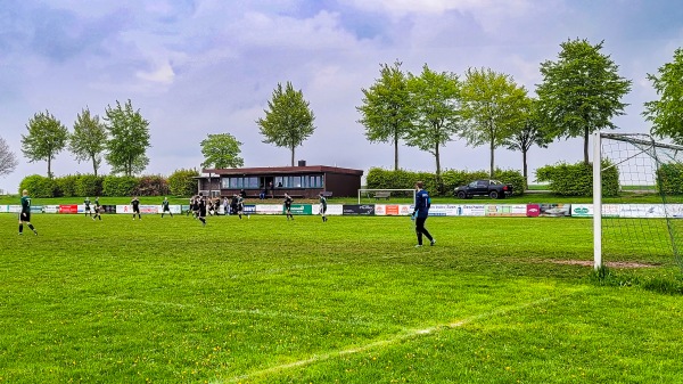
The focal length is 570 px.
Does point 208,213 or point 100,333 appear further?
point 208,213

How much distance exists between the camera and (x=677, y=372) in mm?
6293

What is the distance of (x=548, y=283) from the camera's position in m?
12.1

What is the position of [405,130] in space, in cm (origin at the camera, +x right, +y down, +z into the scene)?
(761, -727, 6731)

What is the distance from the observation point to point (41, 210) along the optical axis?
67812 millimetres

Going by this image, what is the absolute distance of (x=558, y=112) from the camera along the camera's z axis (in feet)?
203

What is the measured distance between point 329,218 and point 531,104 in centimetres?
3519

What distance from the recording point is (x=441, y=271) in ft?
45.1

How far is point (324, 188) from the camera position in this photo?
6656 cm

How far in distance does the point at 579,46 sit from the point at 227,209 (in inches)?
1618

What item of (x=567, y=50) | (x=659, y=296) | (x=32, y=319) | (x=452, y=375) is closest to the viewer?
(x=452, y=375)

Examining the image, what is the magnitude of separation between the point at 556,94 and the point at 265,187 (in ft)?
117

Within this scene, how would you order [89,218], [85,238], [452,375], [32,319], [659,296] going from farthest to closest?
[89,218]
[85,238]
[659,296]
[32,319]
[452,375]

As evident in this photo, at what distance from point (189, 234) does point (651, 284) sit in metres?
21.0

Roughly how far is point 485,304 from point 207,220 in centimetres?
3545

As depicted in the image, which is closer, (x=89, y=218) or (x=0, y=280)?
(x=0, y=280)

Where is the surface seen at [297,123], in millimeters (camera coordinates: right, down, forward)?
(-5899, -9194, 76625)

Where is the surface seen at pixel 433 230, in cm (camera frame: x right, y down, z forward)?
(468, 198, 2906)

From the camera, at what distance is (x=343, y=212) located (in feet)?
167

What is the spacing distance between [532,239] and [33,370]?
19904 millimetres

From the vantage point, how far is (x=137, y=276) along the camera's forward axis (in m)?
13.3

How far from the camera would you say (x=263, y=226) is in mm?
34312

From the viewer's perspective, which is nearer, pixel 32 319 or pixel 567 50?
pixel 32 319
